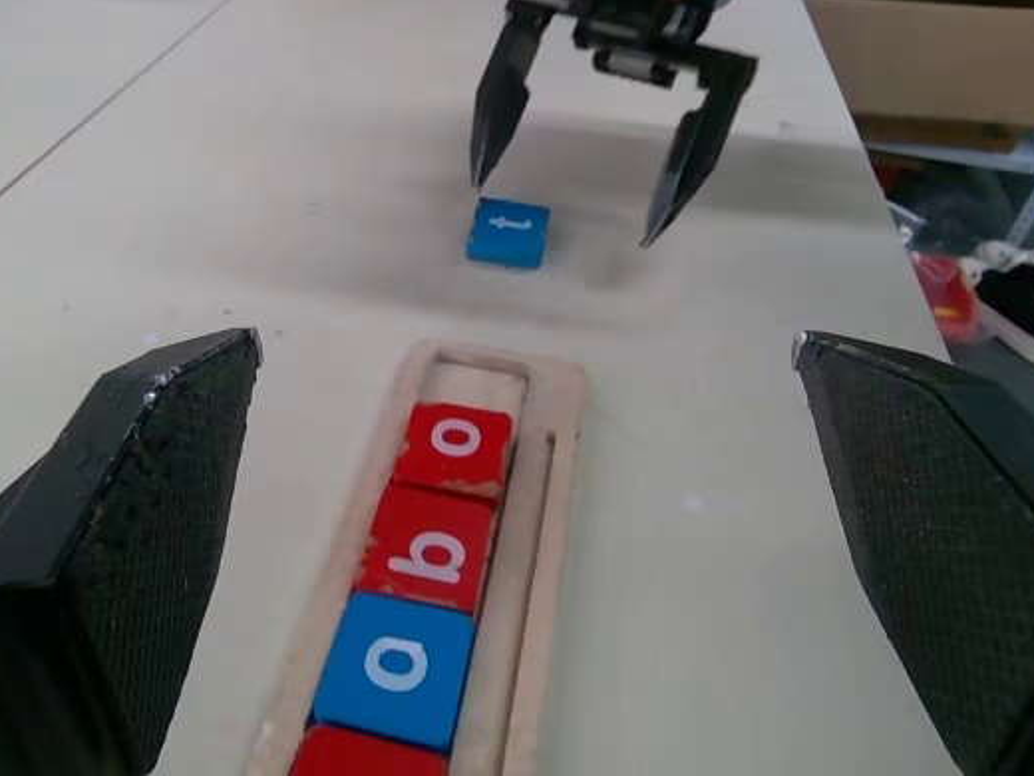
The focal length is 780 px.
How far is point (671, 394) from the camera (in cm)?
25.2
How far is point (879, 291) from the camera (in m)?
0.30
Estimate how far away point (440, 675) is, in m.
0.17
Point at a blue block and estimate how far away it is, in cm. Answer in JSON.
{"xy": [392, 681], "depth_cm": 17.0}
